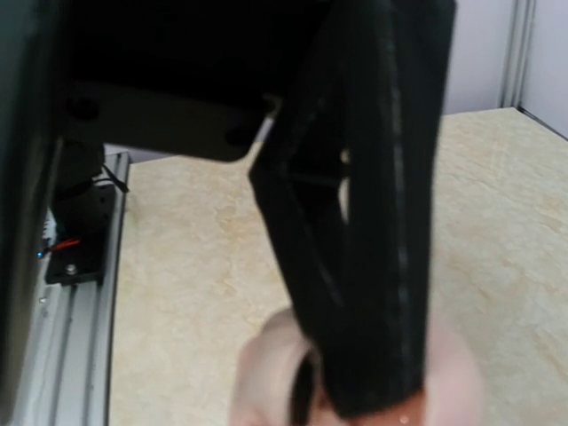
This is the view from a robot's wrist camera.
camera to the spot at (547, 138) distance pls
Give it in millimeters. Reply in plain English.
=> 688 millimetres from the camera.
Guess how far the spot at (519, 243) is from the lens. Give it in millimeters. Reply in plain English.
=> About 478 millimetres.
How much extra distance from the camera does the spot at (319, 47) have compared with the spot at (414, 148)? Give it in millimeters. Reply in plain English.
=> Around 26 millimetres deeper.
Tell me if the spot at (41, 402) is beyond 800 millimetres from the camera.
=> No
